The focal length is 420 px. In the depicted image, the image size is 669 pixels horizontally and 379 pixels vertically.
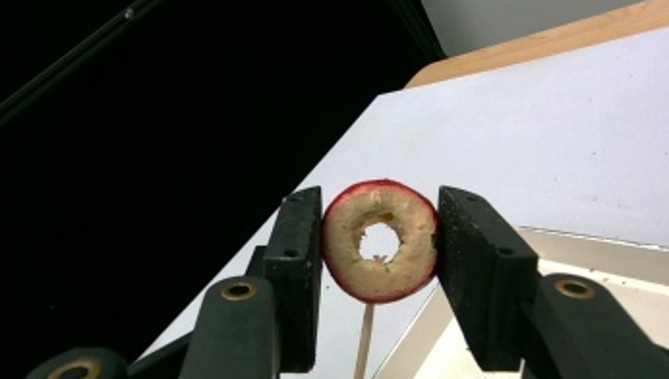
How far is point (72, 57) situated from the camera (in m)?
0.973

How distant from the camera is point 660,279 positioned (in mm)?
178

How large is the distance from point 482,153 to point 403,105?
21.2cm

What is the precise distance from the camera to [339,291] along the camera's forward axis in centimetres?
33.4

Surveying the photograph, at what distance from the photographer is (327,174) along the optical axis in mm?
529

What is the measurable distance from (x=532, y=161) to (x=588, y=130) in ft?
0.133

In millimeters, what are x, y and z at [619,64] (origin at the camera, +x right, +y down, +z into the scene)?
(217, -95, 313)

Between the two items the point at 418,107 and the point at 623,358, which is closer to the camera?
the point at 623,358

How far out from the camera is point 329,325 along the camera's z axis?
0.309m

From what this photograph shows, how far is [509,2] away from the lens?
142.7 cm

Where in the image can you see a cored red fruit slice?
(408,244)

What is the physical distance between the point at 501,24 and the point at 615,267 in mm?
1507

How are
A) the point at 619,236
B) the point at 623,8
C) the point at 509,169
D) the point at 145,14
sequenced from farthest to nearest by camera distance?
the point at 145,14 → the point at 623,8 → the point at 509,169 → the point at 619,236

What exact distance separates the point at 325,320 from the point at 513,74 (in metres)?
0.296

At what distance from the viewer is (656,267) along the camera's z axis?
0.177 meters

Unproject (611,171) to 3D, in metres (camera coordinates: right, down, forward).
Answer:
(0.165, -0.011, 0.245)

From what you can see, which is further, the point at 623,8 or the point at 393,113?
the point at 393,113

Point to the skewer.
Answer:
(364, 349)

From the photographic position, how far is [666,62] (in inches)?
11.07
